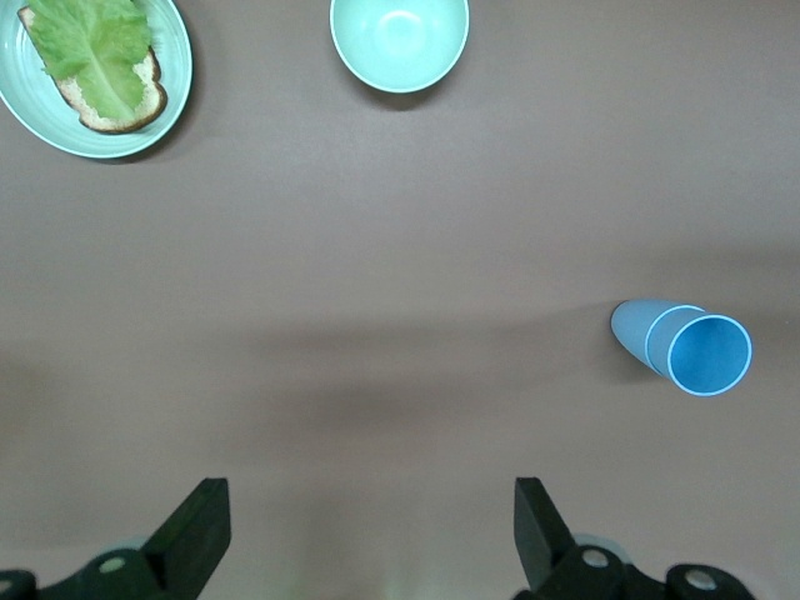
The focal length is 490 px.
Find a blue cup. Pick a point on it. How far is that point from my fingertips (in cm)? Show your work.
Where the fingertips would meet: pixel (373, 488), depth ≈ 16.4 cm
Blue cup: pixel (698, 349), depth ≈ 51.8 cm
Ahead = object depth - fingertip depth = 51.8 - 16.4 = 35.4 cm
Right of the fingertips ≈ 32.7 cm
Down from the fingertips ≈ -1.5 cm
Total distance = √(ahead² + right² + down²) = √(35.4² + 32.7² + (-1.5)²) = 48.2 cm
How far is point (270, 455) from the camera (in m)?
0.60
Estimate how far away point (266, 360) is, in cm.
57.7
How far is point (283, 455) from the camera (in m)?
0.60
